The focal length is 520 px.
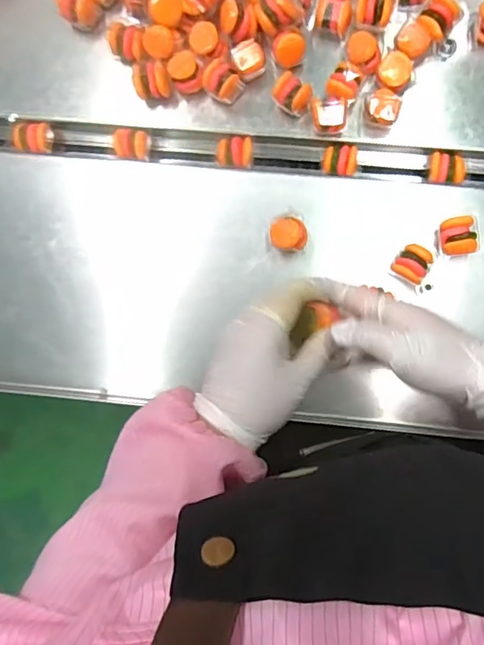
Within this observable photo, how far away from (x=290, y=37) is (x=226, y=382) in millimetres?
322

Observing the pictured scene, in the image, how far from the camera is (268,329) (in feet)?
1.127

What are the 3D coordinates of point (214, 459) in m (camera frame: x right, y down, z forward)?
(-0.017, 0.086, 0.323)

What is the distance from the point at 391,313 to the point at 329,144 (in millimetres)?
220

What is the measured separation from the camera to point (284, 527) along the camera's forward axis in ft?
0.812

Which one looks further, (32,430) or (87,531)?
(32,430)

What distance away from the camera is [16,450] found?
1.351m

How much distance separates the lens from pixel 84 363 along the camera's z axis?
1.770 ft

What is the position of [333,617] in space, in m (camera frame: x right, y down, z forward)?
(0.039, 0.123, 0.209)

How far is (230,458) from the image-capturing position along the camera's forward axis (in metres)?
0.326

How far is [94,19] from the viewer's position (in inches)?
20.14

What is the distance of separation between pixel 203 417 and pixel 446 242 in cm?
27.1

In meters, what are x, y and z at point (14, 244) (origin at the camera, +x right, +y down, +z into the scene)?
(-0.223, -0.076, 0.530)

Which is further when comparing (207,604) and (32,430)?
(32,430)

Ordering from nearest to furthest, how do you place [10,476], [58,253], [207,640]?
[207,640] < [58,253] < [10,476]

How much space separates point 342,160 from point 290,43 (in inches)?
4.39

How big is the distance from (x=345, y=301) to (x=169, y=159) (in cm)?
26.1

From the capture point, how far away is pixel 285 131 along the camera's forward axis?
496mm

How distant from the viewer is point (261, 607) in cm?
21.5

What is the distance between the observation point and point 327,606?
0.698ft

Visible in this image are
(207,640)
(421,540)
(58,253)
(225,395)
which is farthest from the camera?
(58,253)

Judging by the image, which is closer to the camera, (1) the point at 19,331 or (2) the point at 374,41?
(2) the point at 374,41
